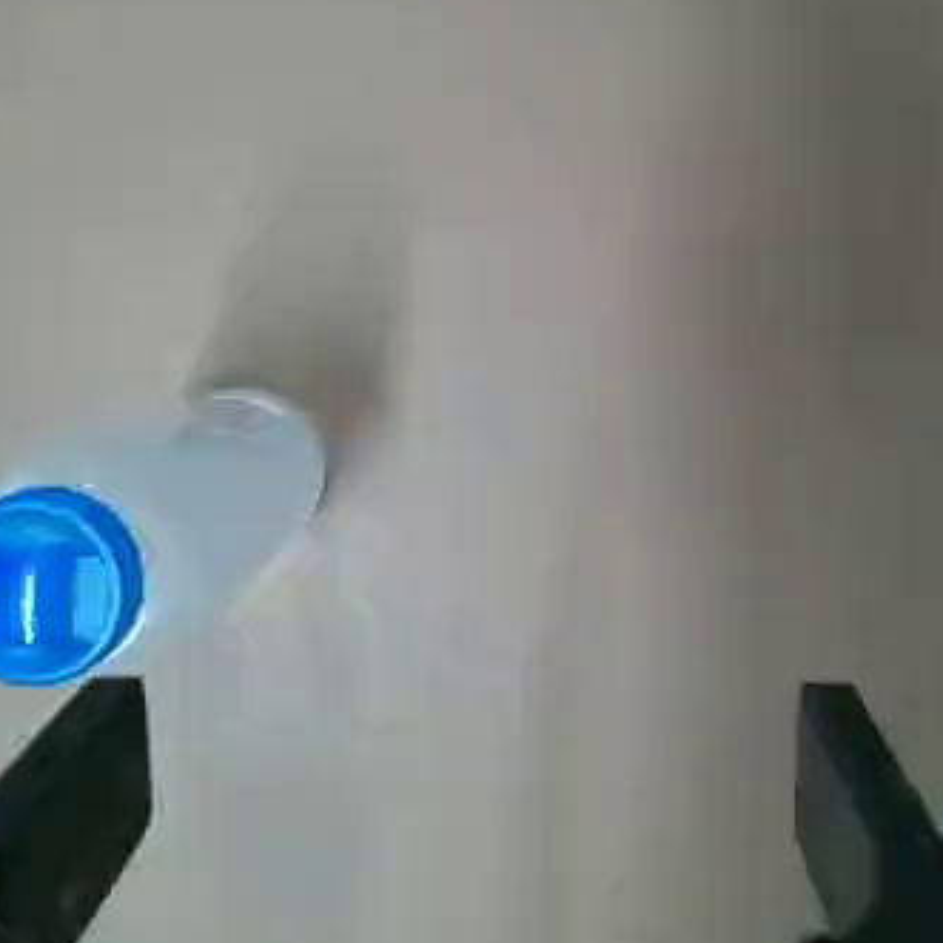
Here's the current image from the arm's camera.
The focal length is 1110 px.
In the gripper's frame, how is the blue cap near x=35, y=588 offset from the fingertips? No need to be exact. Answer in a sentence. Measured from the fingertips in the tool frame, the blue cap near x=35, y=588 lies 15 cm to the left, 5 cm down and 18 cm forward.
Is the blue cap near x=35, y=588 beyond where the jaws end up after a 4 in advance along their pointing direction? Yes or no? yes
